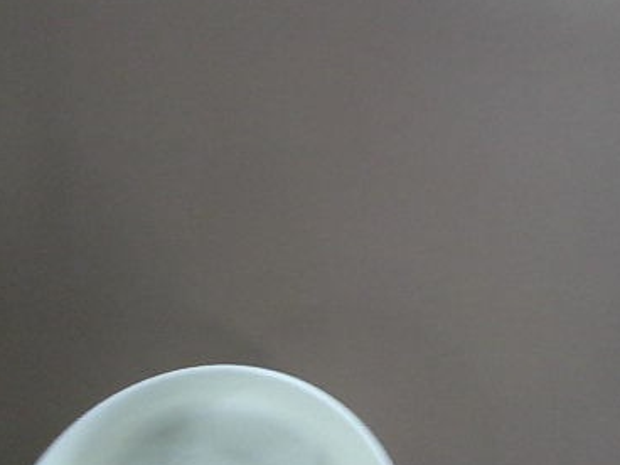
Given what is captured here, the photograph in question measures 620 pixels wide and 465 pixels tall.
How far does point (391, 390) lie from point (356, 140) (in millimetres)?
91

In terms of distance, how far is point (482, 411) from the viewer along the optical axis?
277mm

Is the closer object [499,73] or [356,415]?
[356,415]

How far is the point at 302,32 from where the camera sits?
0.291 meters

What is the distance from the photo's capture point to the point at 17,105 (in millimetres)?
281

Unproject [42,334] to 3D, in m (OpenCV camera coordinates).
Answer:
(-0.090, 0.034, 0.271)

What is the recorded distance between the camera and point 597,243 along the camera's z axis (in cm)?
28.8

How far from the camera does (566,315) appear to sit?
11.16 inches

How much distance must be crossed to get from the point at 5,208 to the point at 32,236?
13 mm

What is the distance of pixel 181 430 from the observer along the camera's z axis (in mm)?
261

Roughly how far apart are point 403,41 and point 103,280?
5.45 inches

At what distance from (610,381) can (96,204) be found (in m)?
0.195

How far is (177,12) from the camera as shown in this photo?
28.9 cm

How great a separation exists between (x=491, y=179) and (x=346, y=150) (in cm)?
5.5

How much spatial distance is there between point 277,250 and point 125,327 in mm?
58

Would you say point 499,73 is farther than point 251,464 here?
Yes

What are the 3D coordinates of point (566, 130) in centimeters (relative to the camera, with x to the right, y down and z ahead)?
(9.8, -3.9, 29.3)

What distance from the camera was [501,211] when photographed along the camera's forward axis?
0.942 ft

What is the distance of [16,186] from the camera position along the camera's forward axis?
0.277 meters

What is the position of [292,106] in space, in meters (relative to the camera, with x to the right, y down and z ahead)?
(-0.006, -0.046, 0.287)
